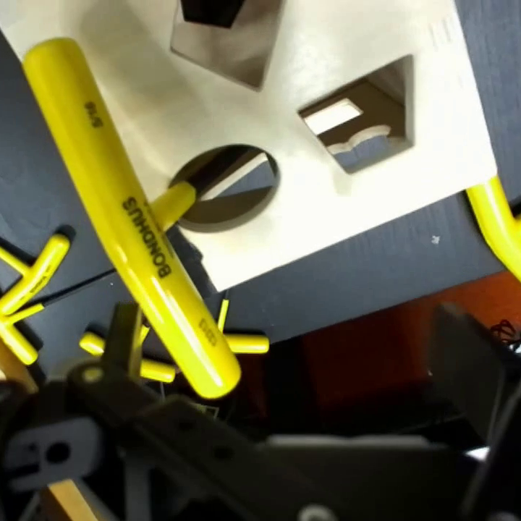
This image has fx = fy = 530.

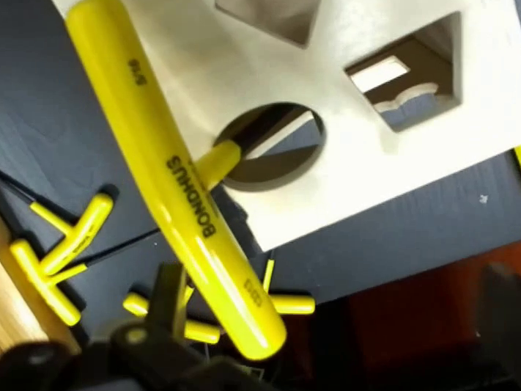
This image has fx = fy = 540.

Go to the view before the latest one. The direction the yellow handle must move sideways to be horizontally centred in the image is right.
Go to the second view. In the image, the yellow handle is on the left.
